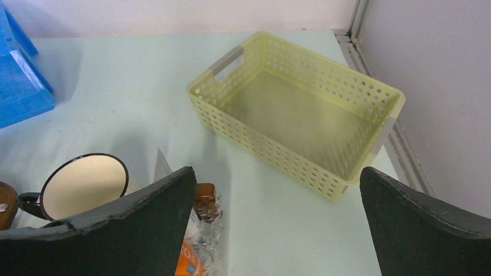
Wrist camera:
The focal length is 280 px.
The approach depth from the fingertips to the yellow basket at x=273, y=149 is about 0.157m.
